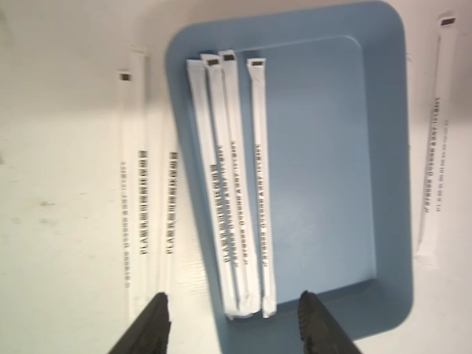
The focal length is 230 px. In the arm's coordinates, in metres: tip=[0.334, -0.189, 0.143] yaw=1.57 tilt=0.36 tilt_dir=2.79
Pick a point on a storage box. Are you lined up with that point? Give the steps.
Storage box: pixel (319, 168)
Where the gripper would land: (223, 210)
Offset right in the image ≈ 0.094 m
Offset up in the image ≈ 0.035 m
Image right, in the arm's axes = (cos(yaw), sin(yaw)) = (cos(1.57), sin(1.57)) = (0.001, 1.000)
Image up, in the arm's axes = (-sin(yaw), cos(yaw)) = (-1.000, 0.001)
Move = offset right × image right + offset up × image up = 0.094 × (0.001, 1.000) + 0.035 × (-1.000, 0.001) = (-0.035, 0.094) m
Target = tip + move = (0.334, -0.189) + (-0.035, 0.094) = (0.299, -0.095) m
Distance to move = √((-0.035)² + 0.094²) = 0.100 m
Lined up (within 0.02 m)? 0.100 ≥ 0.02, so no
